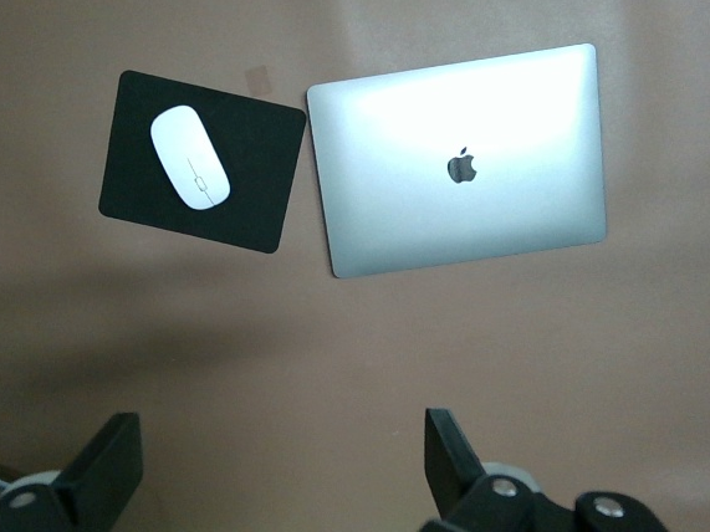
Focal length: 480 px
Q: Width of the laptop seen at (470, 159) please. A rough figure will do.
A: Around 21 cm, I'd say.
